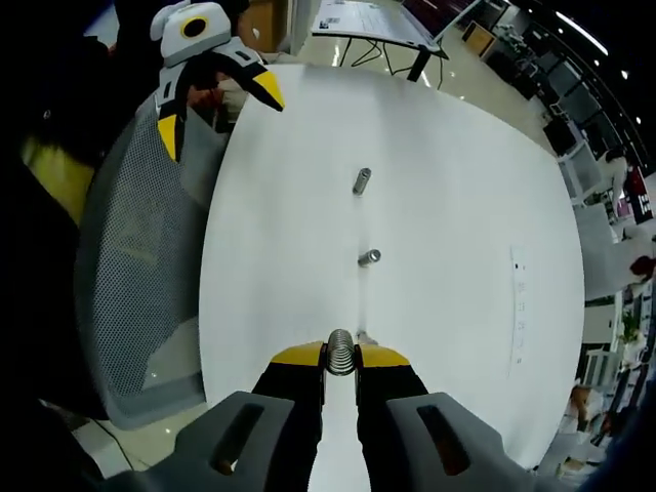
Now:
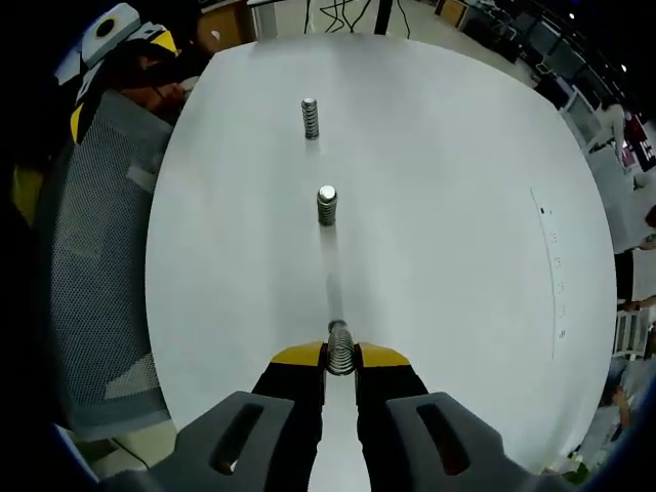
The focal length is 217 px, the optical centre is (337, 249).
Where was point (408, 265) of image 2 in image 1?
[411, 300]
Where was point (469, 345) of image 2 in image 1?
[443, 359]
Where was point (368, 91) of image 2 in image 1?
[403, 152]
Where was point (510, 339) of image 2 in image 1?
[474, 360]
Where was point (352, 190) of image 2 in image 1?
[382, 242]
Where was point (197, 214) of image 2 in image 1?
[258, 237]
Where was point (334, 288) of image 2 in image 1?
[362, 310]
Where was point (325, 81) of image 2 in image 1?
[370, 133]
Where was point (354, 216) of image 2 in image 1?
[381, 262]
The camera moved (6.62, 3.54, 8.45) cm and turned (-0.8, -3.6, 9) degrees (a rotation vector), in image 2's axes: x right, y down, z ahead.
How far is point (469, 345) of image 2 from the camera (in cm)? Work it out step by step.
Same point in image 1: (443, 359)
Lens distortion: too large to triangulate
Estimated depth: about 19.1 cm
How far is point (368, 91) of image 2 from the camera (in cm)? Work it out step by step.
Same point in image 1: (403, 152)
Lens distortion: too large to triangulate
Estimated depth: about 25.9 cm
